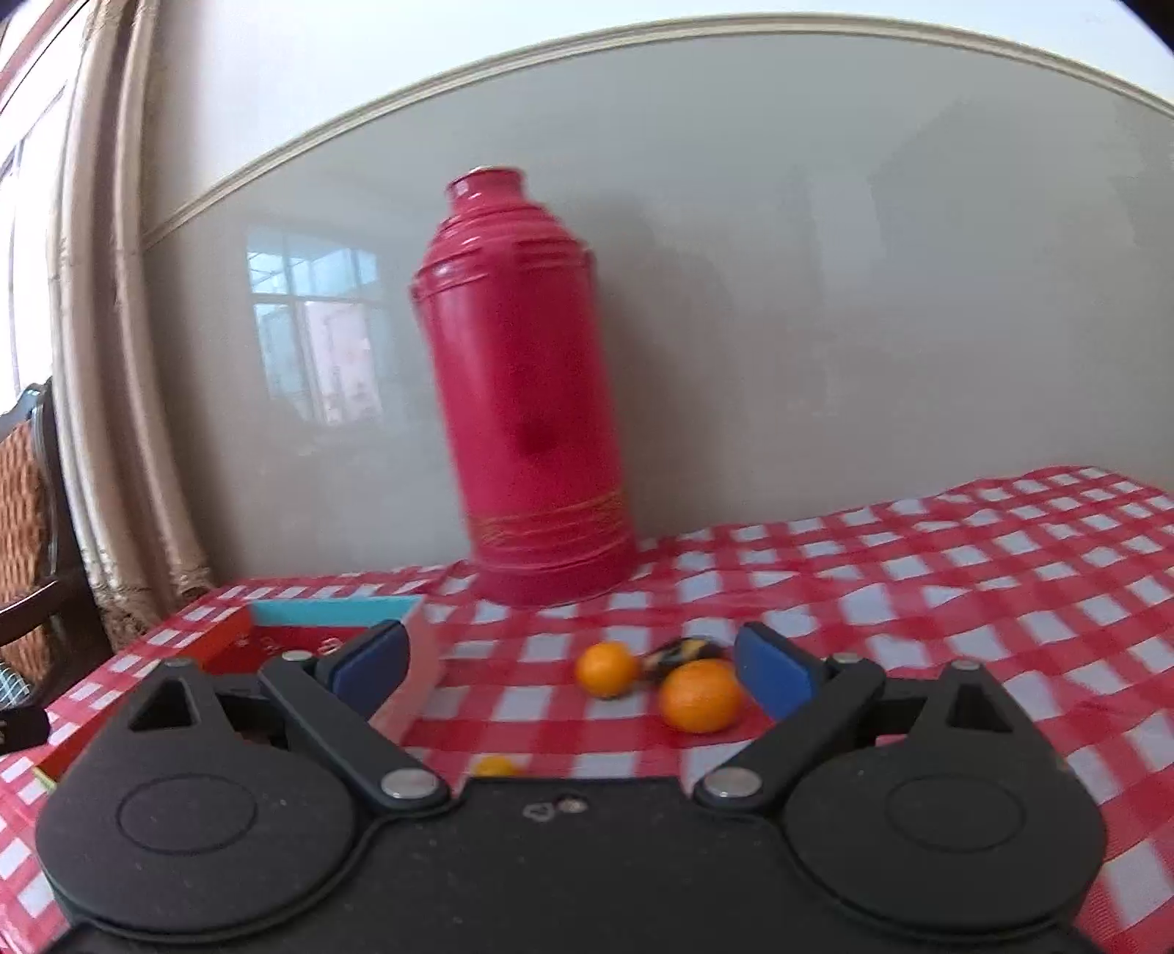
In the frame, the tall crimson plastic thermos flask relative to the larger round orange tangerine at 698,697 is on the left.
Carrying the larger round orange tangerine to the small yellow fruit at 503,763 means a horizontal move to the left in the frame.
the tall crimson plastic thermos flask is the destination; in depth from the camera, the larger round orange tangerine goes farther
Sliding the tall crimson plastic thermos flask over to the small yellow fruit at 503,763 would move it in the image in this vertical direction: down.
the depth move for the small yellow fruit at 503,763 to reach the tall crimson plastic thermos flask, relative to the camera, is farther
